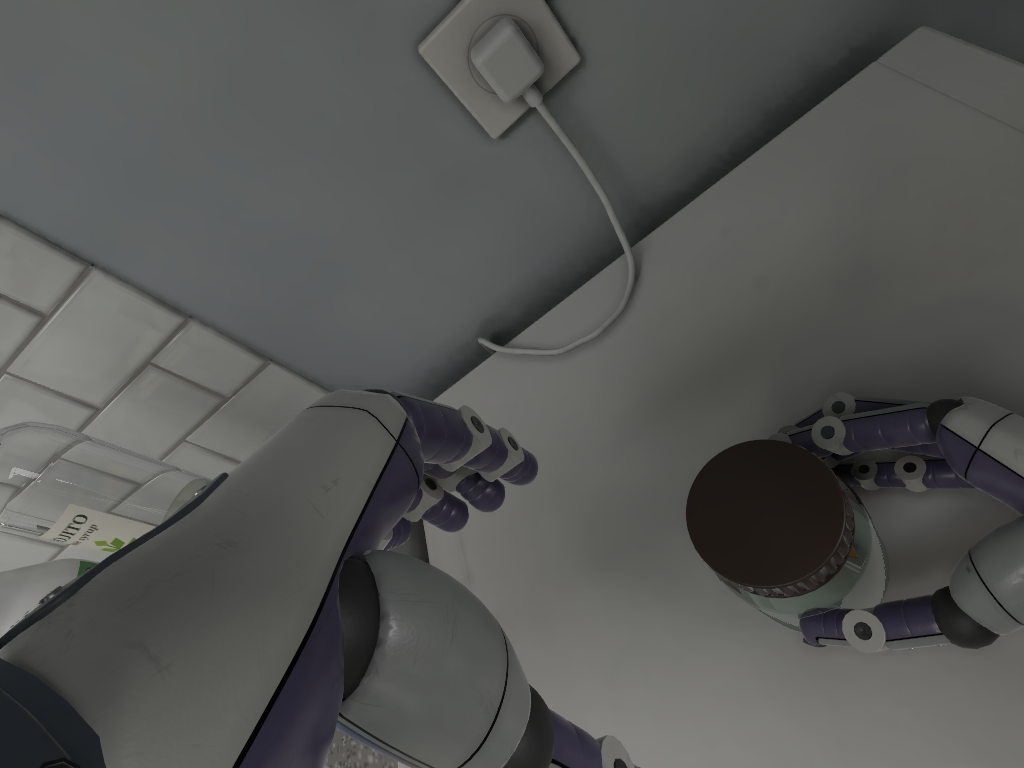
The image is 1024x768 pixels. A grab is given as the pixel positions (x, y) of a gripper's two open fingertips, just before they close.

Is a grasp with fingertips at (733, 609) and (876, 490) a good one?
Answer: Yes

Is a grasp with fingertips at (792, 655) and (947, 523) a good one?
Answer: No

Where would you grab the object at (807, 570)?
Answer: [[711, 592], [853, 462]]

